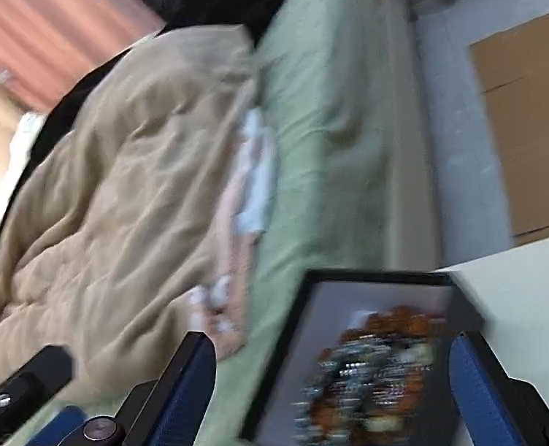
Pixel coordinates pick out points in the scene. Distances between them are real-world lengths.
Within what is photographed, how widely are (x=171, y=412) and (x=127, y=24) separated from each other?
1919mm

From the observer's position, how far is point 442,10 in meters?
1.352

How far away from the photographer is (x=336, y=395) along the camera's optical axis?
0.235 metres

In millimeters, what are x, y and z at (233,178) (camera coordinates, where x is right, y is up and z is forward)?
(-48, 51, 516)

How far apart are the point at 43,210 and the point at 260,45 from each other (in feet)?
1.761

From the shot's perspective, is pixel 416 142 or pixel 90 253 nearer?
pixel 90 253

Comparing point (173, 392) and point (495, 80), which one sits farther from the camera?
point (495, 80)

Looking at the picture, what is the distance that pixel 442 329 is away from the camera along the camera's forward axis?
0.629 feet

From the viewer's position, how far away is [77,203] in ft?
2.374

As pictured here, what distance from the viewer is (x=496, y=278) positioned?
0.248 metres

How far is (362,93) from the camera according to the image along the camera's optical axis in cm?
67.8

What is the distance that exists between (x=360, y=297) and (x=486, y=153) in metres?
0.759

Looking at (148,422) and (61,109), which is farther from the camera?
(61,109)

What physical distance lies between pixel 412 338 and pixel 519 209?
2.132 ft

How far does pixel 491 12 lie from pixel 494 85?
14.88 inches

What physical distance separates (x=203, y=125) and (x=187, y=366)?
525mm

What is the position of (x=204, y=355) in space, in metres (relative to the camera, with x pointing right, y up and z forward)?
(-0.019, -0.034, 0.112)

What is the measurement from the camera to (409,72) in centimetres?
98.0

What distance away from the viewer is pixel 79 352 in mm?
425

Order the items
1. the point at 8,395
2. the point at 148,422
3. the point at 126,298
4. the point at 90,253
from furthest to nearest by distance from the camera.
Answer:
1. the point at 90,253
2. the point at 126,298
3. the point at 8,395
4. the point at 148,422

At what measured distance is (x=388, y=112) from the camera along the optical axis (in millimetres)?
727

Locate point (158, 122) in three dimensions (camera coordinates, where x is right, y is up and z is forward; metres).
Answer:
(-0.167, 0.141, 0.619)

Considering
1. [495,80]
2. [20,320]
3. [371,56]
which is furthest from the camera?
[495,80]
